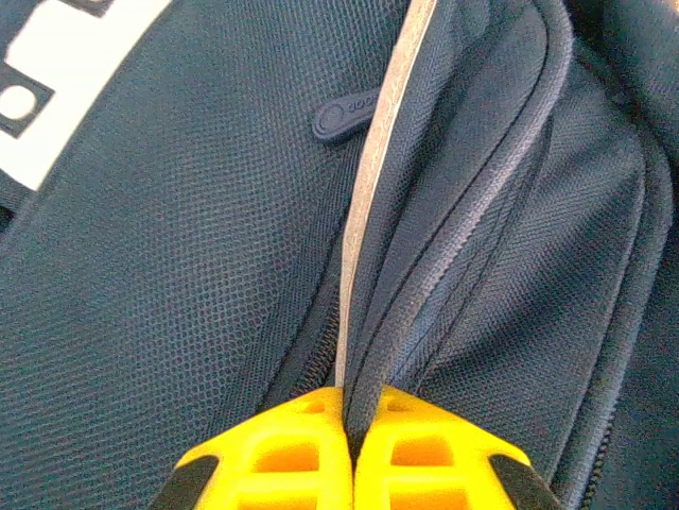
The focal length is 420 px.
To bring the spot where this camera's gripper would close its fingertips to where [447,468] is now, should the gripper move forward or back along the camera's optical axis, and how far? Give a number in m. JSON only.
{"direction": "back", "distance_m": 0.033}

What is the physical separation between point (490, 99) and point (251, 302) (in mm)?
77

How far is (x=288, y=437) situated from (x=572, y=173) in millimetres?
108

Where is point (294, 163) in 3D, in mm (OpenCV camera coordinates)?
(-15, -27, 122)

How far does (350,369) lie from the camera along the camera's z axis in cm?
7.6

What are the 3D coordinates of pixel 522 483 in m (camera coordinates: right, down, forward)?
(0.024, 0.031, 0.055)

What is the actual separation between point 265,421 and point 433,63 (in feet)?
0.27

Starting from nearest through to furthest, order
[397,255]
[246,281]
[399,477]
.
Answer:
[399,477] → [397,255] → [246,281]

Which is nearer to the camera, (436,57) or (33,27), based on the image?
(436,57)

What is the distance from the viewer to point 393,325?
0.238ft

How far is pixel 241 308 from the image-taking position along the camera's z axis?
0.11 metres

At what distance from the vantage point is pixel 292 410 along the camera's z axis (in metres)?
0.08

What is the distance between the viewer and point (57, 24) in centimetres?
15.7

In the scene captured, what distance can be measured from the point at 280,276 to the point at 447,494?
72 millimetres

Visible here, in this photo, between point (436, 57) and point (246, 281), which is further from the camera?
point (246, 281)

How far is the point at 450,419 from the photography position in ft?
0.24

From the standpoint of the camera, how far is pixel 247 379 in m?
0.11

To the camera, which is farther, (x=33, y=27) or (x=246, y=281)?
(x=33, y=27)

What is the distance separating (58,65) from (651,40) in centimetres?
20.4

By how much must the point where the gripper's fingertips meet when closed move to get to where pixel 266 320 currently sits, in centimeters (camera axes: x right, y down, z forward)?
(-2.2, -1.8, 2.0)

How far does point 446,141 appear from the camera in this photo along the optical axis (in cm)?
8.8

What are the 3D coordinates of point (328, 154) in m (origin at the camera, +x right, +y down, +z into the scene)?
(-0.005, -0.030, 0.123)

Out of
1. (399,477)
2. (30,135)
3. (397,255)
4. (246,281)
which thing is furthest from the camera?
(30,135)

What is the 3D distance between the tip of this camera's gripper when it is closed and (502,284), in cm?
5.5

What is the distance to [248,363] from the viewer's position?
0.11 m

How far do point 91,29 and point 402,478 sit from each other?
0.18m

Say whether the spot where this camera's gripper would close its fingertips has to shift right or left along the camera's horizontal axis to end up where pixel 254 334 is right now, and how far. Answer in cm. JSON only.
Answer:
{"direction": "left", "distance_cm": 2.6}
